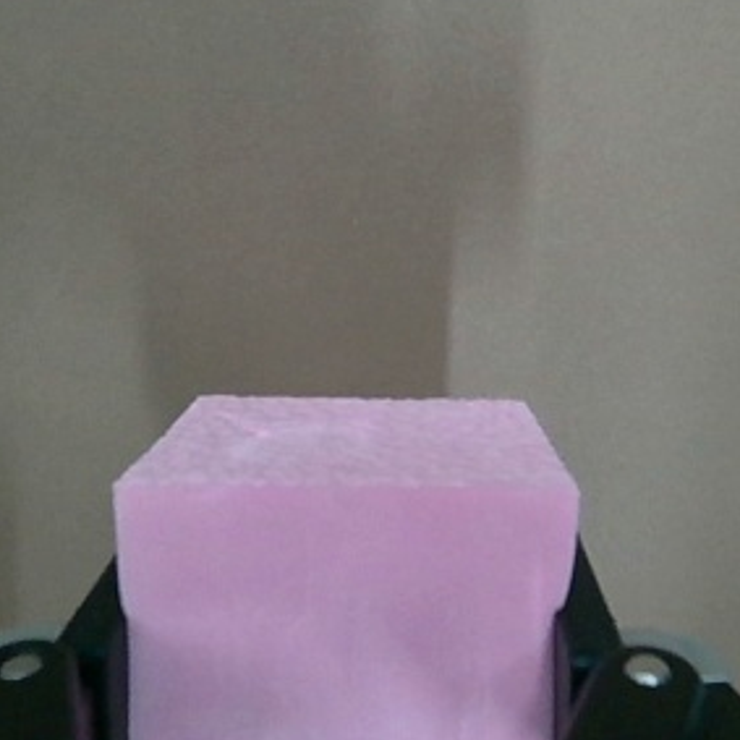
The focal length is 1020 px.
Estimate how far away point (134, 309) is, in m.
0.23
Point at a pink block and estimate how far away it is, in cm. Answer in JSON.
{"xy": [343, 568], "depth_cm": 12.8}
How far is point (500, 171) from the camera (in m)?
0.24
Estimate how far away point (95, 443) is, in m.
0.23
